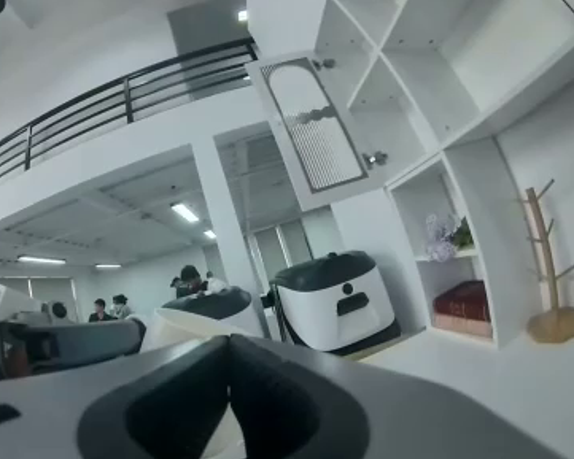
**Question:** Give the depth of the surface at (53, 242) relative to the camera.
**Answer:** Maybe 10.1 ft.

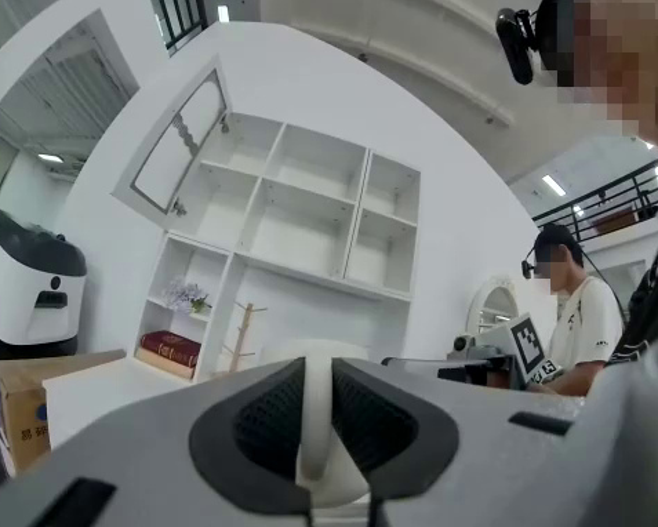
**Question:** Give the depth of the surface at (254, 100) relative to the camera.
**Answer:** Maybe 3.6 ft.

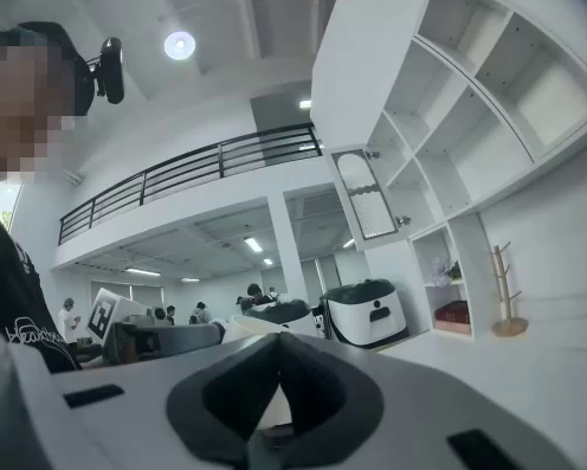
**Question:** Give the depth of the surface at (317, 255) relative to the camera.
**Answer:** Maybe 15.9 ft.

